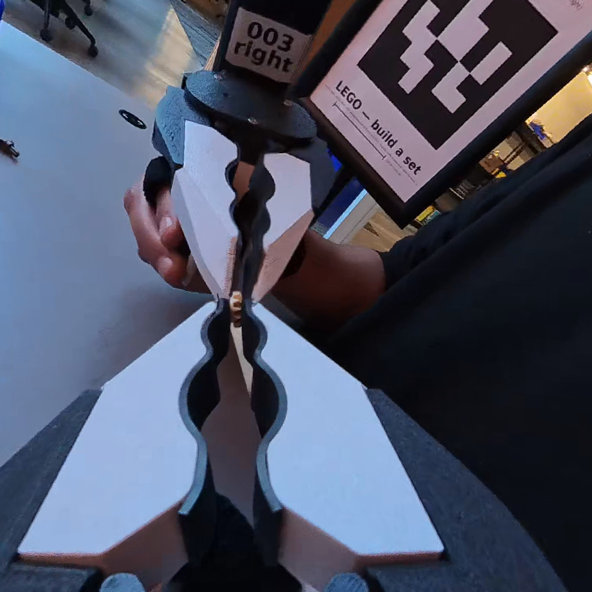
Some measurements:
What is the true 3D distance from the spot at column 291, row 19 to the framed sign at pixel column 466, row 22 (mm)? Measured point to point, the spot at column 291, row 19 and the framed sign at pixel column 466, row 22 are 418 mm apart.
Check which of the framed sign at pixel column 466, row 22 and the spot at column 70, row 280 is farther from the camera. Depth comparison of the framed sign at pixel column 466, row 22 and the spot at column 70, row 280: the farther is the framed sign at pixel column 466, row 22.
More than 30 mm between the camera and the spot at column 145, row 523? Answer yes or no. yes
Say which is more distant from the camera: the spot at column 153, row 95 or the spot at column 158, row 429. Out of the spot at column 153, row 95 and the spot at column 158, row 429, the one further from the camera is the spot at column 153, row 95.
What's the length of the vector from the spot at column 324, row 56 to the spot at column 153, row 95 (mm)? In the real scene, the spot at column 324, row 56 and the spot at column 153, row 95 are separated by 2931 mm, point to point.
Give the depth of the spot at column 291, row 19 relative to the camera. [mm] Seen from the camera, the spot at column 291, row 19 lies at a depth of 230 mm.
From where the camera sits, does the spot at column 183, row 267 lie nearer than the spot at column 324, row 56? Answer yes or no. yes
